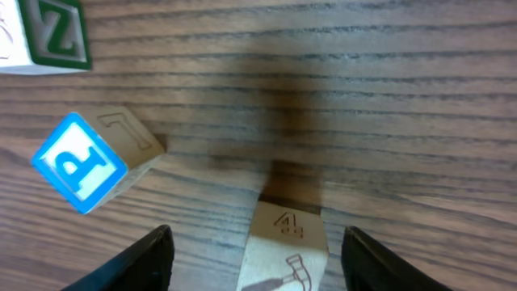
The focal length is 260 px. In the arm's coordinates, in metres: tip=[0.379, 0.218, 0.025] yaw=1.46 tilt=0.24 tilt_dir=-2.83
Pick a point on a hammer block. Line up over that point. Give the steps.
Hammer block: at (287, 242)
Where the gripper would land: (255, 240)
Error right in the image ≈ 0.012 m
Error up in the image ≈ 0.000 m
Image right, in the arm's axes = (cos(yaw), sin(yaw)) = (cos(1.46), sin(1.46)) = (0.111, 0.994)
Image up, in the arm's axes = (-sin(yaw), cos(yaw)) = (-0.994, 0.111)
Move = error right × image right + error up × image up = 0.012 × (0.111, 0.994) + 0.000 × (-0.994, 0.111) = (0.001, 0.012) m
Goal = tip + move = (0.379, 0.218) + (0.001, 0.012) = (0.380, 0.230) m
Length of the move = √(0.001² + 0.012²) = 0.012 m
Lined up before moving (within 0.02 m)? 0.012 < 0.02, so yes
